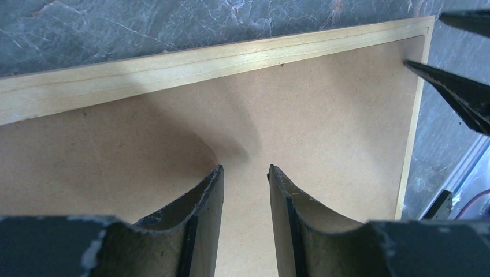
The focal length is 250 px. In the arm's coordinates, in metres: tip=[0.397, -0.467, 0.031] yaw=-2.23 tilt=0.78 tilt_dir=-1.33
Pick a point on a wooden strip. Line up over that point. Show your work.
Wooden strip: pixel (56, 92)
Going straight down, the gripper lands at: (235, 163)
Error right in the image ≈ -0.083 m
Error up in the image ≈ 0.051 m
Image right, in the arm's axes = (cos(yaw), sin(yaw)) = (cos(-2.23), sin(-2.23)) = (-0.612, -0.790)
Image up, in the arm's axes = (-sin(yaw), cos(yaw)) = (0.790, -0.612)
Move = error right * image right + error up * image up = -0.083 * (-0.612, -0.790) + 0.051 * (0.790, -0.612) = (0.091, 0.034) m
Goal = tip + move = (0.397, -0.467) + (0.091, 0.034) = (0.488, -0.433) m
Distance to move = sqrt(0.091^2 + 0.034^2) = 0.097 m
Already lined up (within 0.02 m)? 0.097 >= 0.02, so no
